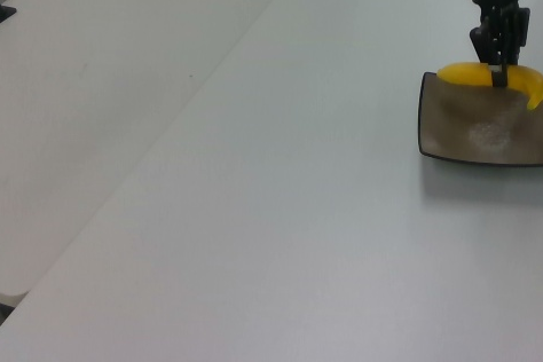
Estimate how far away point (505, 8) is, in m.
1.003
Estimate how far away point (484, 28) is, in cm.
97.7
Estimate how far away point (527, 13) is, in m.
1.052
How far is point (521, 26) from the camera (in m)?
1.049
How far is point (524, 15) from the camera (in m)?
1.048
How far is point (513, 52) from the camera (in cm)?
104.0
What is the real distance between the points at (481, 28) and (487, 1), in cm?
3.8
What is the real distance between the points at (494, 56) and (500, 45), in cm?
2.6
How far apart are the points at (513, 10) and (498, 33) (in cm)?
5.0
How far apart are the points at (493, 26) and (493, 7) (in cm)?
2.8
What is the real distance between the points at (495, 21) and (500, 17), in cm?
1.3
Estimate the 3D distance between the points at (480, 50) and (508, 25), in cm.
5.3
